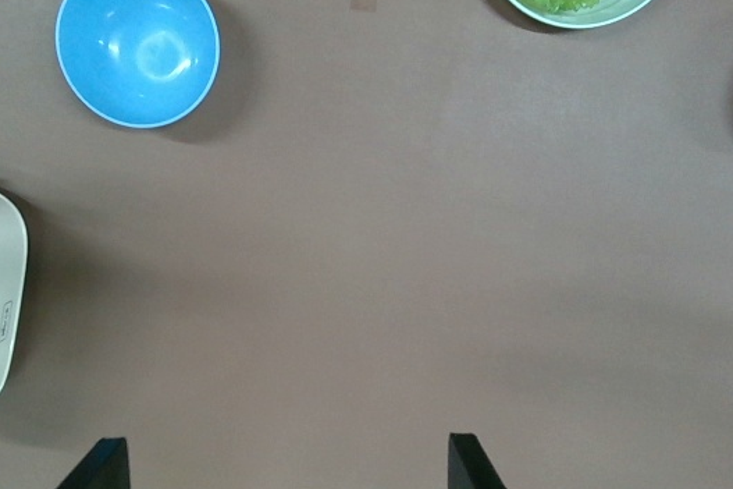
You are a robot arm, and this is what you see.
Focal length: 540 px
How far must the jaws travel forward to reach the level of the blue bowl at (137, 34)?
Approx. 34.1 cm.
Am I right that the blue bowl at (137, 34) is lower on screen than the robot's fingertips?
No.
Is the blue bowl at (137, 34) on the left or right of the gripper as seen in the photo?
Left.
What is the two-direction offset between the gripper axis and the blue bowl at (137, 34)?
Left by 16.1 cm; up by 22.0 cm.
